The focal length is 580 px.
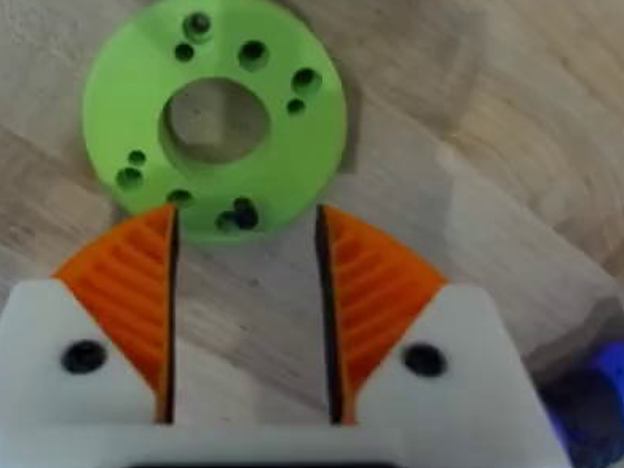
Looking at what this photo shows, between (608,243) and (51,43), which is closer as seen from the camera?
(51,43)

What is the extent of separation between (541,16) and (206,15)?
0.379ft

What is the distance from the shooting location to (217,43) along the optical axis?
0.177 meters

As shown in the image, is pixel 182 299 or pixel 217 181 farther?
pixel 182 299

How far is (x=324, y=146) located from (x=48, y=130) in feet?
0.329

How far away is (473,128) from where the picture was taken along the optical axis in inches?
8.88

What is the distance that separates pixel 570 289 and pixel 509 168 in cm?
7.1

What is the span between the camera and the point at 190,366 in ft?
0.877

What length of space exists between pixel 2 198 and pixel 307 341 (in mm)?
143

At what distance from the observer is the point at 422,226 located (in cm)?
24.4

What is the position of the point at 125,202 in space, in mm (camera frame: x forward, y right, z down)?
(199, -66, -11)

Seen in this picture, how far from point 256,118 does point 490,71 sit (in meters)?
0.085

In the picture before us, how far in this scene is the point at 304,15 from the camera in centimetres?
19.5

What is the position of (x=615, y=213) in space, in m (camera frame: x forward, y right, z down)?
(0.253, 0.122, -0.009)

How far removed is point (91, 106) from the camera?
18.2 cm

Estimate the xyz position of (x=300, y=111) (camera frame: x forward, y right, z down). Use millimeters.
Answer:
(194, -4, -41)

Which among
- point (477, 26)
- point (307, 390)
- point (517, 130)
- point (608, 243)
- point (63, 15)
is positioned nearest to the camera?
point (63, 15)

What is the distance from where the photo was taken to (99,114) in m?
0.183

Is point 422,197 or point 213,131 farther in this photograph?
point 422,197

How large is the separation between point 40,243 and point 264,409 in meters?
0.133

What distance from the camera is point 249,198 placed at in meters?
0.205

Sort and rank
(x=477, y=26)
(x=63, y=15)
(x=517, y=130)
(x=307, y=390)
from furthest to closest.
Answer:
(x=307, y=390)
(x=517, y=130)
(x=477, y=26)
(x=63, y=15)

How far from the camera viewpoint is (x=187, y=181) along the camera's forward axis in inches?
7.82
